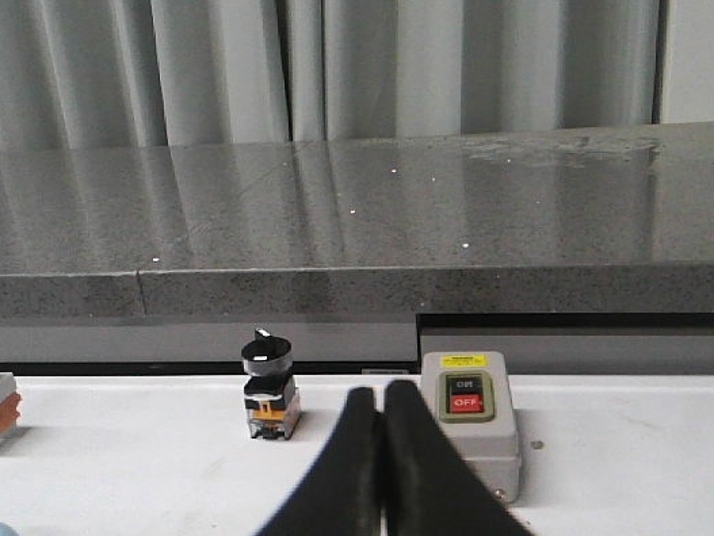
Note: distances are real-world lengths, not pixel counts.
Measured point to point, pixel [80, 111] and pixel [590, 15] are 34.4 in apart.
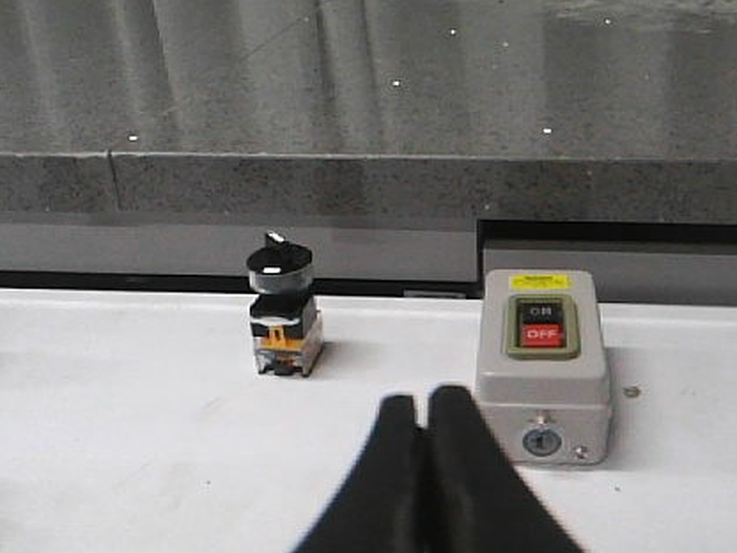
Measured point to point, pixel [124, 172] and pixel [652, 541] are 14.2 in apart.
